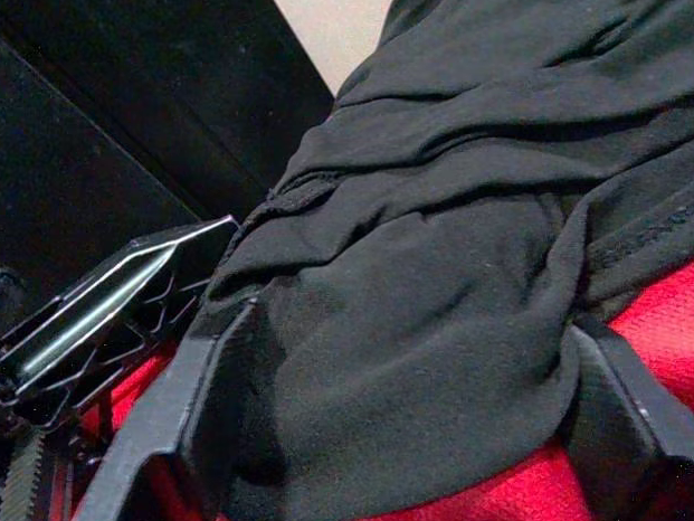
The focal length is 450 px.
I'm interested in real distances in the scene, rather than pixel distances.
the point at x=330, y=273–the point at x=430, y=486 distance - 5cm
distance from camera to the point at x=330, y=273 - 11cm
distance from camera to the point at x=455, y=153 - 12cm
range to the point at x=547, y=136 - 11cm
